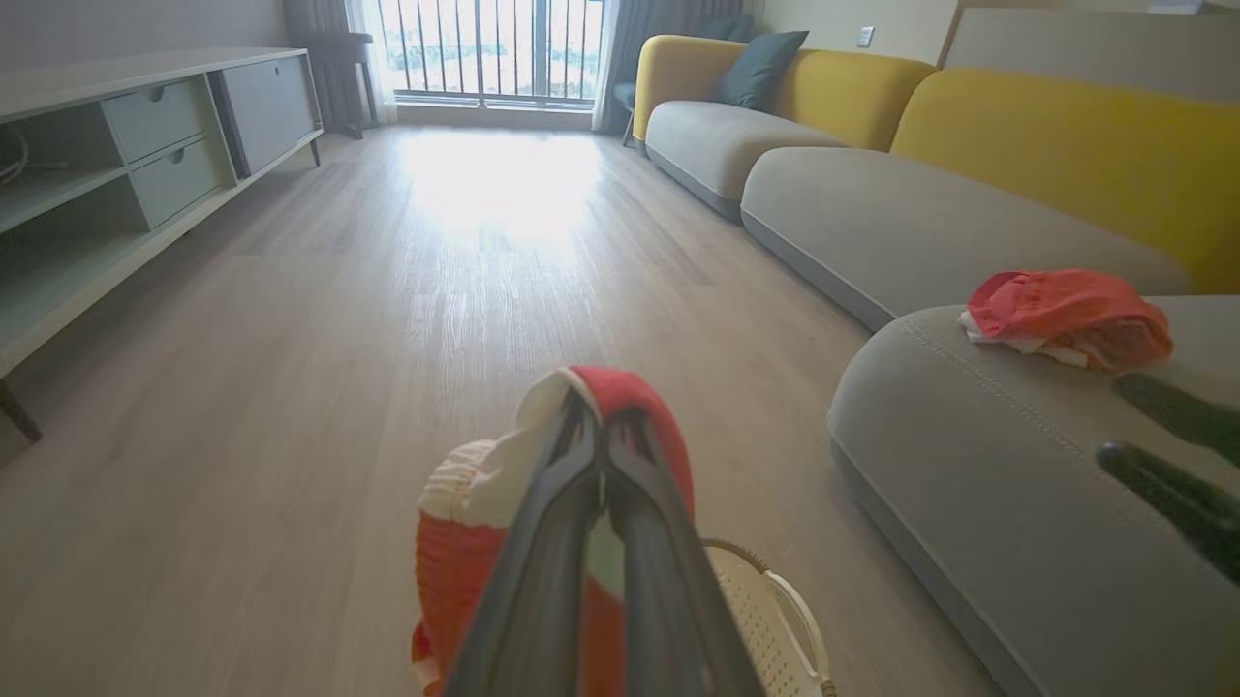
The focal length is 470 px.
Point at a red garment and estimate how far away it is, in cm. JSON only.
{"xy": [1078, 308], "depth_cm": 48.3}
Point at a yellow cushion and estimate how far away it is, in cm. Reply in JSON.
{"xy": [1112, 153], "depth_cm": 116.4}
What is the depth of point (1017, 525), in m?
0.49
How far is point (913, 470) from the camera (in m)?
0.62
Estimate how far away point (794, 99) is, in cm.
233.4
